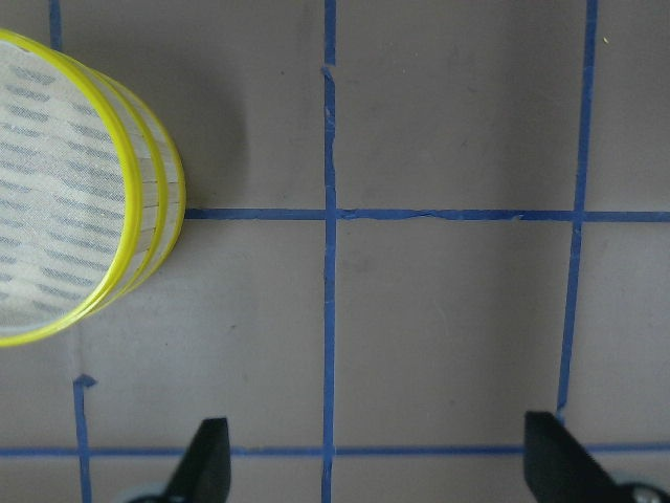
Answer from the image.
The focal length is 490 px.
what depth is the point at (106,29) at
43 centimeters.

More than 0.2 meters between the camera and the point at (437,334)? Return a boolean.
True

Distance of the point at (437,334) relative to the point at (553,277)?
13 centimeters.

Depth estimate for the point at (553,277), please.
47 centimeters.

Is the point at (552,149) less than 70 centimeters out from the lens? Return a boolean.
True

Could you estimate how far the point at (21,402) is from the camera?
48 centimeters.

